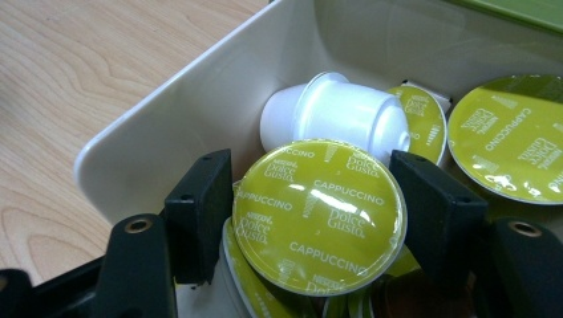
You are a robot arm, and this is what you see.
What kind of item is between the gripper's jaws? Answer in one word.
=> Capsule
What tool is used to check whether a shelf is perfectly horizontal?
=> A spirit level
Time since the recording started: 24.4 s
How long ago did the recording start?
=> The recording started 24.4 s ago.
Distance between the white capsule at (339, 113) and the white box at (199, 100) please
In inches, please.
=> 2.0
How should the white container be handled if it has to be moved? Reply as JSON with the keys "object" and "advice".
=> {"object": "white container", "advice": "Hold it by its sides and keep it level so nothing inside spills out."}
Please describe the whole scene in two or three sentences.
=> A black gripper reaches into a white container that holds several coffee capsules with green Cappuccino lids. One white capsule lies on its side behind the one between the jaws. The container rests on a light wood-grain surface.
